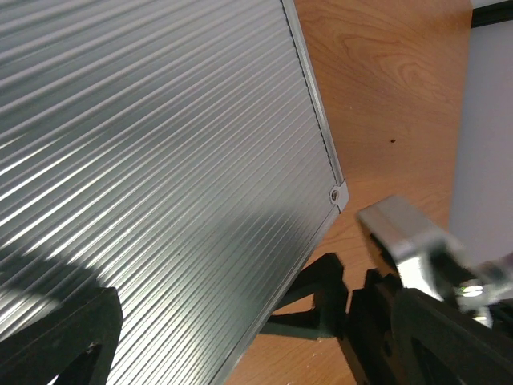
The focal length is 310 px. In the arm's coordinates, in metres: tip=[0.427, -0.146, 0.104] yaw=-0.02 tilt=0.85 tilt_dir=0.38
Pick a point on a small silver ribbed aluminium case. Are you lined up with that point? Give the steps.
Small silver ribbed aluminium case: at (170, 168)
Going straight down, the gripper lands at: (189, 275)
Error right in the picture: about -0.007 m
Error up in the picture: about 0.041 m
Picture right, in the arm's axes = (cos(yaw), sin(yaw)) = (cos(-0.02), sin(-0.02)) = (1.000, -0.020)
Picture up, in the arm's axes = (-sin(yaw), cos(yaw)) = (0.020, 1.000)
Move = error right * picture right + error up * picture up = -0.007 * (1.000, -0.020) + 0.041 * (0.020, 1.000) = (-0.006, 0.041) m
Target = tip + move = (0.427, -0.146) + (-0.006, 0.041) = (0.421, -0.105) m
Distance to move = sqrt((-0.006)^2 + 0.041^2) = 0.041 m
Lined up (within 0.02 m)? 0.041 >= 0.02, so no
